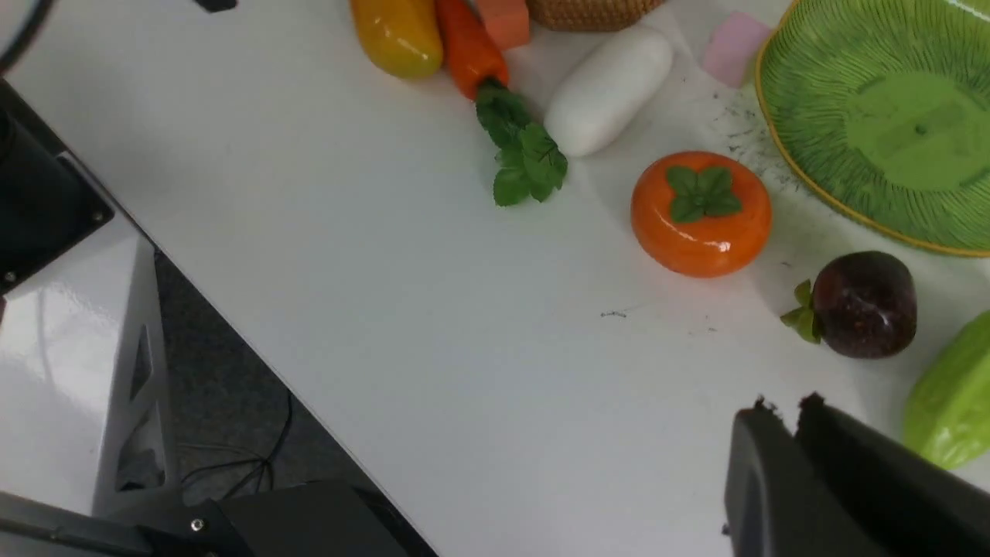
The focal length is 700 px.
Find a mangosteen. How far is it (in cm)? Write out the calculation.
Position in the image: (864, 303)
Edges: (837, 352), (877, 252)
Span in the image = √((877 − 837)² + (352 − 252)²) = 108 px
Actual span ≈ 6.2 cm
Distance = focal length × actual span / span in the image = 700 × 6.2 / 108 = 40.2 cm
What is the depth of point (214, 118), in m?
0.563
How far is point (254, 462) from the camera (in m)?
1.235
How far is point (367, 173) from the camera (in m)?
0.528
